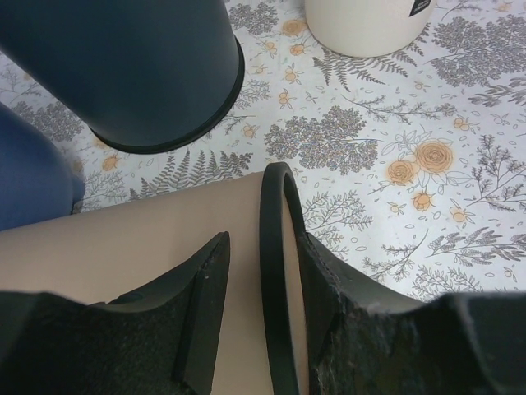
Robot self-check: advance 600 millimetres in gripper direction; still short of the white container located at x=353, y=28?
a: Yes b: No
b
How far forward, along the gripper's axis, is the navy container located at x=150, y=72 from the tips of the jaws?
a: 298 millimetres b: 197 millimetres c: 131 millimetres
b
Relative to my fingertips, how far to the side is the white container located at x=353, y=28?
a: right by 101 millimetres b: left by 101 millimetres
a
